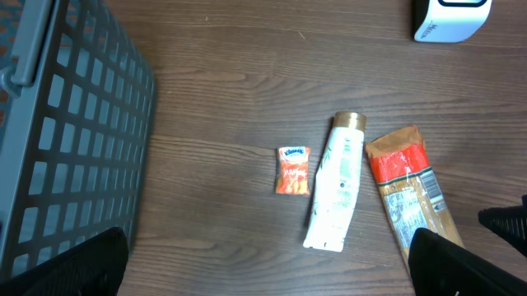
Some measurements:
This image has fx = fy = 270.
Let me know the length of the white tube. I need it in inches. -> 8.2 inches.
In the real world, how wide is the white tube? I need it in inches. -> 2.5 inches.
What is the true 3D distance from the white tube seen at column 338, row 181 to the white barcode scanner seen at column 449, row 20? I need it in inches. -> 11.7 inches.
